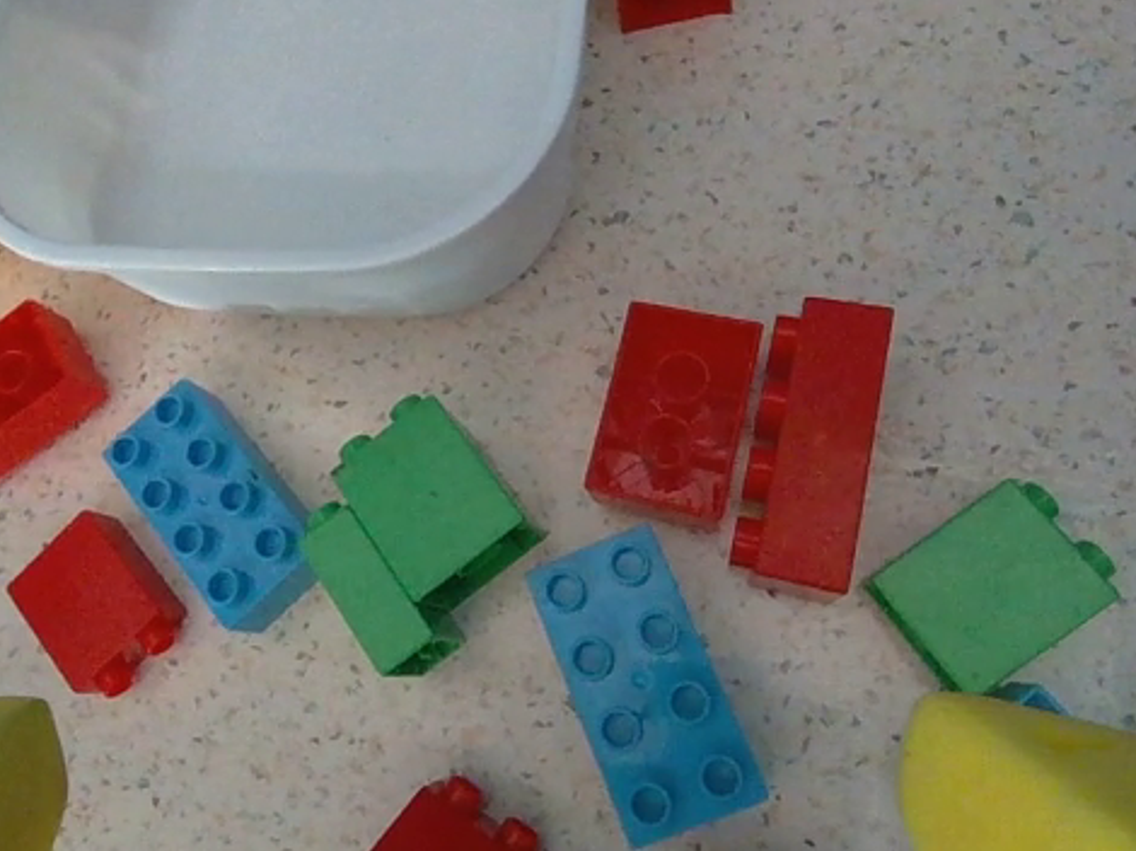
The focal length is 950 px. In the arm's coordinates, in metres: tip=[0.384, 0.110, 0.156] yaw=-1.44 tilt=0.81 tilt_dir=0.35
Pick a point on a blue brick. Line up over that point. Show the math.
Blue brick: at (648, 682)
Where the gripper would land: (600, 725)
Error right in the picture ≈ 0.010 m
Error up in the picture ≈ 0.009 m
Picture right, in the arm's axes = (cos(yaw), sin(yaw)) = (cos(-1.44), sin(-1.44)) = (0.130, -0.991)
Picture up, in the arm's axes = (-sin(yaw), cos(yaw)) = (0.991, 0.130)
Move = error right · picture right + error up · picture up = 0.010 · (0.130, -0.991) + 0.009 · (0.991, 0.130) = (0.010, -0.009) m
New position = tip + move = (0.384, 0.110) + (0.010, -0.009) = (0.394, 0.101) m
Length of the move = √(0.010² + (-0.009)²) = 0.013 m
Lined up before moving (within 0.02 m)? 0.013 < 0.02, so yes
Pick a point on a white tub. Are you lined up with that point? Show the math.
White tub: at (269, 20)
Where the gripper would land: (600, 725)
Error right in the picture ≈ -0.098 m
Error up in the picture ≈ 0.218 m
Picture right, in the arm's axes = (cos(yaw), sin(yaw)) = (cos(-1.44), sin(-1.44)) = (0.130, -0.991)
Picture up, in the arm's axes = (-sin(yaw), cos(yaw)) = (0.991, 0.130)
Move = error right · picture right + error up · picture up = -0.098 · (0.130, -0.991) + 0.218 · (0.991, 0.130) = (0.203, 0.125) m
New position = tip + move = (0.384, 0.110) + (0.203, 0.125) = (0.587, 0.235) m
Length of the move = √(0.203² + 0.125²) = 0.238 m
Lined up (within 0.02 m)? 0.238 ≥ 0.02, so no
